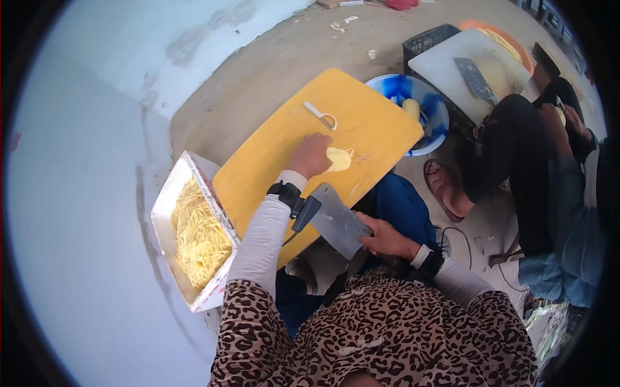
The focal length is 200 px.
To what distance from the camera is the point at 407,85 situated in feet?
2.21

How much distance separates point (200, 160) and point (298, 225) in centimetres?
70.0

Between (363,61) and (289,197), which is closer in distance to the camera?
(289,197)

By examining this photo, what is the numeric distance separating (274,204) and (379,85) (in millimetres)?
686

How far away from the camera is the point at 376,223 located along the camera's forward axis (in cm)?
39.9

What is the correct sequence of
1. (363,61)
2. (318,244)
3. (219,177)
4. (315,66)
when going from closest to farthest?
(219,177), (318,244), (363,61), (315,66)

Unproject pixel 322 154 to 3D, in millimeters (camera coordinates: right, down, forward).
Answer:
(22, -68, 390)

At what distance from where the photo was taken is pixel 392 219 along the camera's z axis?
44.7 cm

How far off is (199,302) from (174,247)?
313mm

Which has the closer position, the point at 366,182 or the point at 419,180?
the point at 366,182

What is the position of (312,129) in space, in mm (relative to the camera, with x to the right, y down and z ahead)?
(3, -171, 555)

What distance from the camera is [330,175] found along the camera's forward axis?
0.49 m

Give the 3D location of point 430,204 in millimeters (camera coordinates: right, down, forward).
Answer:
(453, 60, 659)

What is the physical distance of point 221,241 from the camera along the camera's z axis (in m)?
0.63

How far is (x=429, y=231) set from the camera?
45.4 centimetres

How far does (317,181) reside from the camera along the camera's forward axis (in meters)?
0.51

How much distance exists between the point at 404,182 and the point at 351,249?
0.22 m

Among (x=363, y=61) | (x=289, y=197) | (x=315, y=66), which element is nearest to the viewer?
(x=289, y=197)

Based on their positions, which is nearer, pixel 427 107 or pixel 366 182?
pixel 366 182

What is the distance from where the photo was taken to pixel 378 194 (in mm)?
488

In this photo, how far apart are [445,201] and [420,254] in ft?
1.24

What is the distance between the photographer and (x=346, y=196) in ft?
1.57

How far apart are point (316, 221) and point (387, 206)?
7.07 inches
